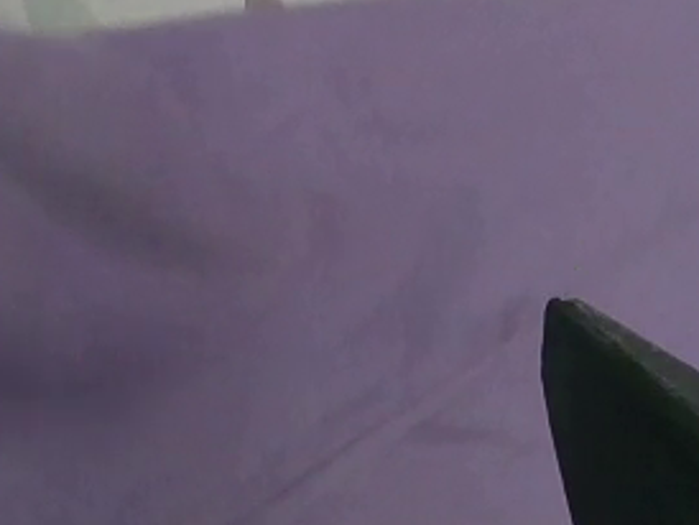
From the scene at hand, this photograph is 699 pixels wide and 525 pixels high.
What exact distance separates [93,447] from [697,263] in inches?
7.02

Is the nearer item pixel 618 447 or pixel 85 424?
pixel 618 447

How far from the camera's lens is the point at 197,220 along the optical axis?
0.758 feet

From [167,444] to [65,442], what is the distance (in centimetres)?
2.3

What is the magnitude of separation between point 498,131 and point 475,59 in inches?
0.78

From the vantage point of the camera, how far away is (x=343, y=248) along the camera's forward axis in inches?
9.73

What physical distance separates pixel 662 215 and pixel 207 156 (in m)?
0.136

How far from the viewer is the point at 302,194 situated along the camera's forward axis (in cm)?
24.1

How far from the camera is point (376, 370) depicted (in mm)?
254

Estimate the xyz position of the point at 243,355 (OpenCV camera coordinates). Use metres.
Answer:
(-0.025, 0.022, 0.239)

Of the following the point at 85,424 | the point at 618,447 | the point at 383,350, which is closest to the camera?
the point at 618,447

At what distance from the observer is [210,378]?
0.236 m

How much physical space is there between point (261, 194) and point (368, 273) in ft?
0.114

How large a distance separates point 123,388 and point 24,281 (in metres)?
0.033

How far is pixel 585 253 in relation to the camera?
0.278 m

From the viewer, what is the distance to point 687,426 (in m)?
0.099

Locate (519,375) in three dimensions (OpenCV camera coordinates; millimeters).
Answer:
(45, 30, 272)

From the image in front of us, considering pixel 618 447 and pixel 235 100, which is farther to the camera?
pixel 235 100

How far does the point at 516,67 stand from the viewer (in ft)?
0.868

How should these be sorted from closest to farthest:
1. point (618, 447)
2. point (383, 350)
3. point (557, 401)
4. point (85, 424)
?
point (618, 447), point (557, 401), point (85, 424), point (383, 350)

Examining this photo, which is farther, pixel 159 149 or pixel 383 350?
pixel 383 350

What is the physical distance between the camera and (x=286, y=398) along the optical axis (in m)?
0.245

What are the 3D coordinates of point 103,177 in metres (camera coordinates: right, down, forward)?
(-0.056, -0.019, 0.221)
